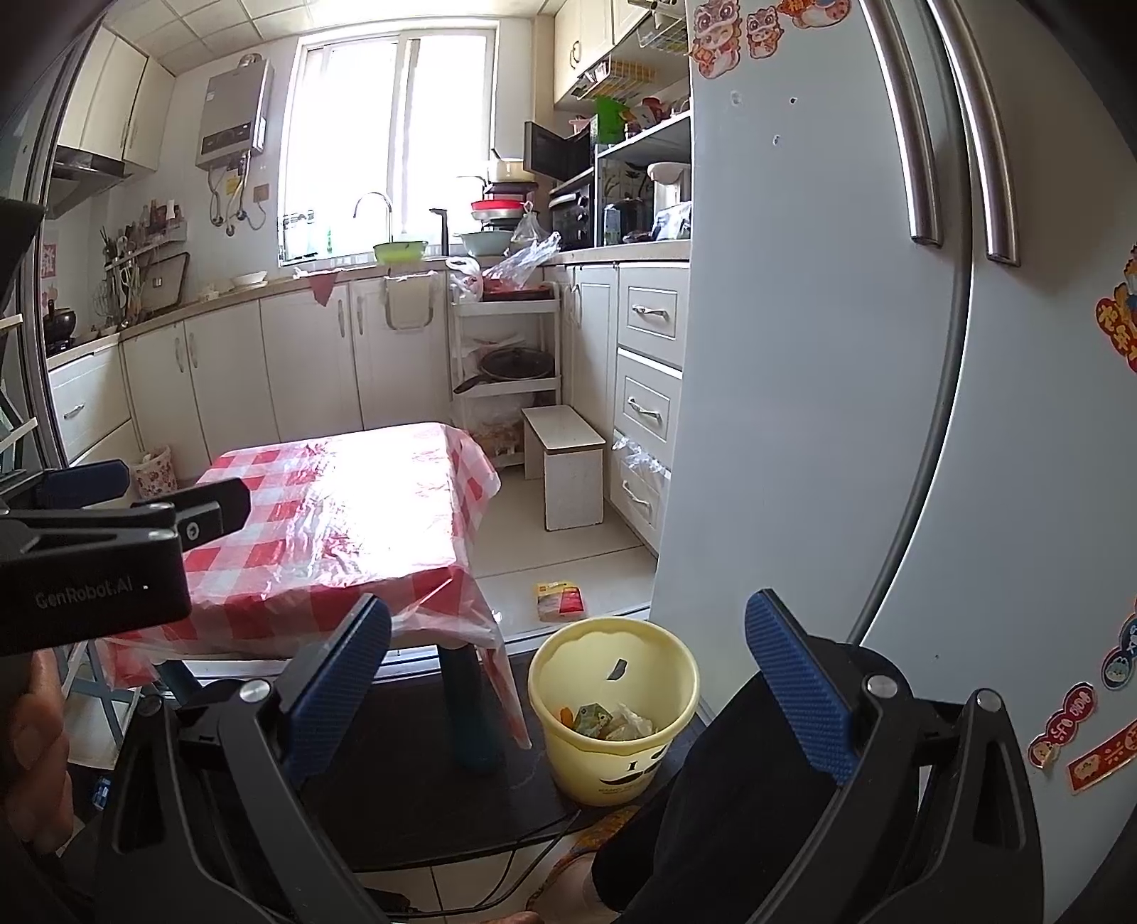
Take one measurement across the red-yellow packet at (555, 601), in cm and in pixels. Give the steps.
Actual size: about 10.4 cm
Opposite edges: (537, 604), (582, 599)
Size in the image = sqrt((582 - 537)^2 + (604 - 599)^2) = 45 px
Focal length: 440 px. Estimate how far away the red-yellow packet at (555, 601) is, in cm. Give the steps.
Distance from the camera = focal length * actual size / size in the image = 440 * 10.4 / 45 = 101.7 cm
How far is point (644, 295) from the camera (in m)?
0.915
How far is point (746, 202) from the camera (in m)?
0.402
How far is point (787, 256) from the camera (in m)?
0.372
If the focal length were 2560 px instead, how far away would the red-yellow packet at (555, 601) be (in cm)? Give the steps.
Distance from the camera = focal length * actual size / size in the image = 2560 * 10.4 / 45 = 591.6 cm
